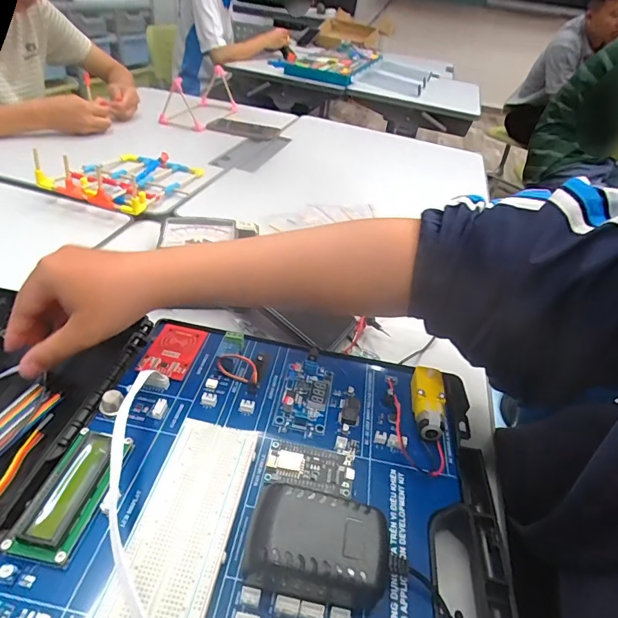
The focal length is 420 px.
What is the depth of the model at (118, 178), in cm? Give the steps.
Edges: (34, 169), (204, 175)
Real size: about 27.5 cm
Apparent size = sqrt((204 - 34)^2 + (175 - 169)^2) = 170 px
Distance = focal length * real size / apparent size = 420 * 27.5 / 170 = 67.9 cm
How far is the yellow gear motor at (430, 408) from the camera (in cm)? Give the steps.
Edges: (428, 367), (428, 441)
Real size: about 6.1 cm
Apparent size = 441 - 367 = 74 px
Distance = focal length * real size / apparent size = 420 * 6.1 / 74 = 34.6 cm
